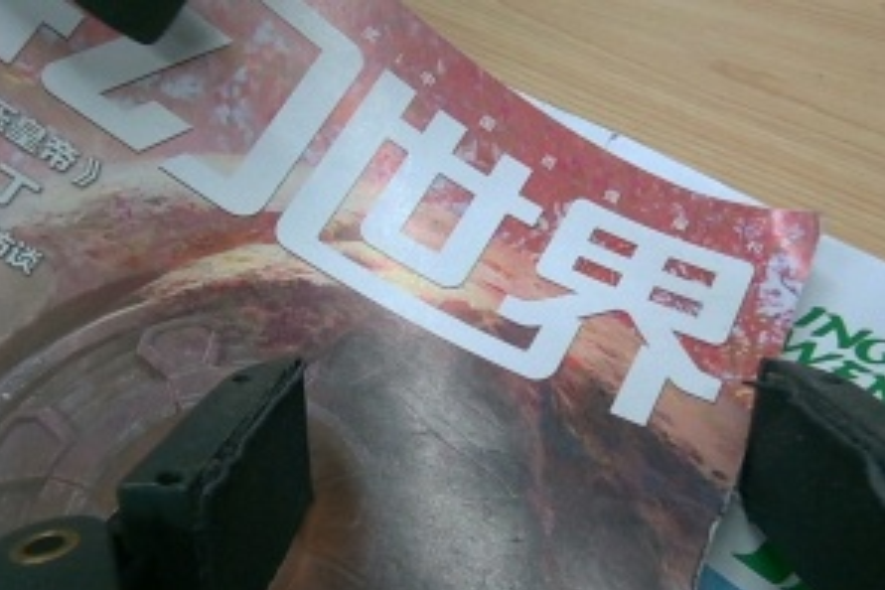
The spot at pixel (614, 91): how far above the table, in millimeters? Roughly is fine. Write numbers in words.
zero millimetres
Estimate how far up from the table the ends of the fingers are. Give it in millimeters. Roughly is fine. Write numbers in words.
twenty-three millimetres
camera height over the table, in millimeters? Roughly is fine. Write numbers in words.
one hundred twenty-one millimetres
